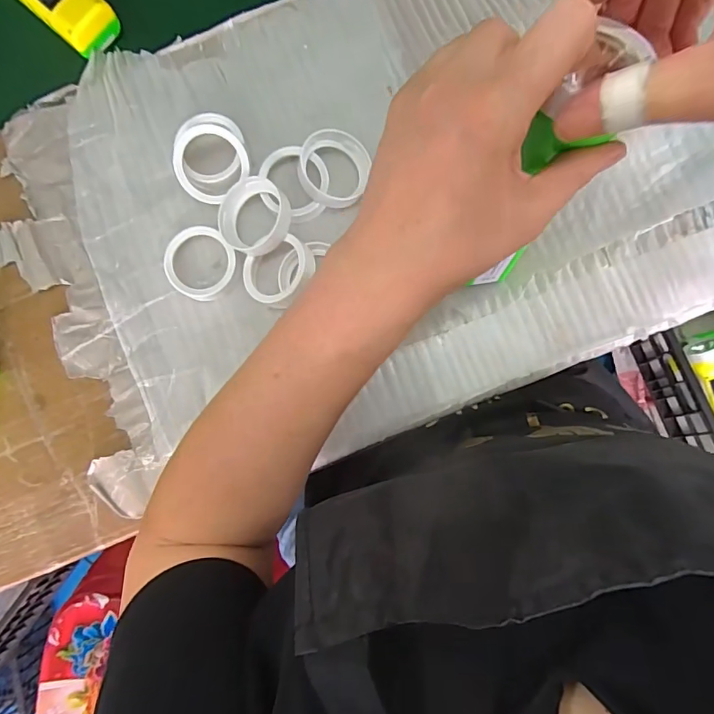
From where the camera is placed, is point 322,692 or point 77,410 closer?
point 322,692

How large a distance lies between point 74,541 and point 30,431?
0.292 feet

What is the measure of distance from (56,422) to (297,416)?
0.235 meters

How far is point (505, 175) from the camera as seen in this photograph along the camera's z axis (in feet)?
0.655

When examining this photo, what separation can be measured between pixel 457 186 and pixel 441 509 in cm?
13.0

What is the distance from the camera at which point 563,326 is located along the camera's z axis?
1.154 ft

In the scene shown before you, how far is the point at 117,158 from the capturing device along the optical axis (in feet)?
1.196

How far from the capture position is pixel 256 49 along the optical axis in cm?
36.5

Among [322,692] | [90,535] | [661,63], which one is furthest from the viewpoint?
[90,535]

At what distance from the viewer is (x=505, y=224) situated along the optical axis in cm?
20.8

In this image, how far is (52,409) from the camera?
0.365 meters

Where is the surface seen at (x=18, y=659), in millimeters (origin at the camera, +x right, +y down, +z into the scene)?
(-626, 563, 876)

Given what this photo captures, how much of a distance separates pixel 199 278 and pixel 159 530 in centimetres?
18.5

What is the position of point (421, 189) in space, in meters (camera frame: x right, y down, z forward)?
(0.026, -0.068, 0.197)

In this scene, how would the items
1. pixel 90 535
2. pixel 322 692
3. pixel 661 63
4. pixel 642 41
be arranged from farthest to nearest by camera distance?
pixel 90 535 → pixel 642 41 → pixel 661 63 → pixel 322 692

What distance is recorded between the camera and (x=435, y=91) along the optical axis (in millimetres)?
187

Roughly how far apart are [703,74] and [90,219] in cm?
37.5

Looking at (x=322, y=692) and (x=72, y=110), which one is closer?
(x=322, y=692)

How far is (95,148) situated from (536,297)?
345 mm

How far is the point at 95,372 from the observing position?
0.363m

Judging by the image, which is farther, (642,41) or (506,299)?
(506,299)

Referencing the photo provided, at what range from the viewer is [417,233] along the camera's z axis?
203mm

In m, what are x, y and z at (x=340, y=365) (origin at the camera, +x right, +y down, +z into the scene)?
(-0.007, 0.005, 0.231)
